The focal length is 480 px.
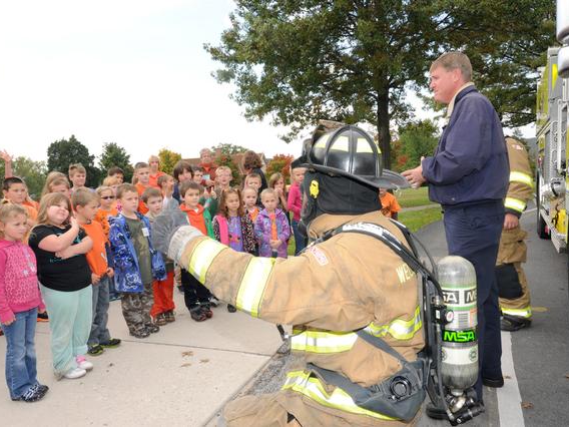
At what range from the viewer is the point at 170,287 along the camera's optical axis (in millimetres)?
5357

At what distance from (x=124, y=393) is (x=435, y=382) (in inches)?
98.8

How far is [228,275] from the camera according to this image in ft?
5.07

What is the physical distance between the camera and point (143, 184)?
708 centimetres

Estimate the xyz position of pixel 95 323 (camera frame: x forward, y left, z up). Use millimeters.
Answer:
(4546, 1778, -1033)

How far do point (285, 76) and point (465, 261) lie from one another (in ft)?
47.5

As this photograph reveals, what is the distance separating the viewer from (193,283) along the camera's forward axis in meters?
5.45

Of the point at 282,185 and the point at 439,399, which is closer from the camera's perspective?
the point at 439,399

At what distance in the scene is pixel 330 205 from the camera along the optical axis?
74.7 inches

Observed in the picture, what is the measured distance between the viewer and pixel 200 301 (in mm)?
5535

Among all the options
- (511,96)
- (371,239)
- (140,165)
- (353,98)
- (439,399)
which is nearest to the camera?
(371,239)

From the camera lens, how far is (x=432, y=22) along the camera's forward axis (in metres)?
14.7

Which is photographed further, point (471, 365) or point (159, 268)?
point (159, 268)

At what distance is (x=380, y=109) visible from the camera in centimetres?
1706

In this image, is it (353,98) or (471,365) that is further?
(353,98)

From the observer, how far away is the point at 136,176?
699cm

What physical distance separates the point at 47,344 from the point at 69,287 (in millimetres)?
1303

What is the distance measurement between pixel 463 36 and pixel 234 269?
52.6 ft

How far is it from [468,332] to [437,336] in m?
0.21

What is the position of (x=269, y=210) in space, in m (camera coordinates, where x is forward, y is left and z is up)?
(6.04, 0.18, 0.03)

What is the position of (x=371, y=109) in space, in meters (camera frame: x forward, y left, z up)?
(17.82, -3.23, 3.87)

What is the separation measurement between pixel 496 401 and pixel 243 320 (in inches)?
107

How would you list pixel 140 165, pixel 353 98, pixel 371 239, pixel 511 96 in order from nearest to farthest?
pixel 371 239
pixel 140 165
pixel 353 98
pixel 511 96
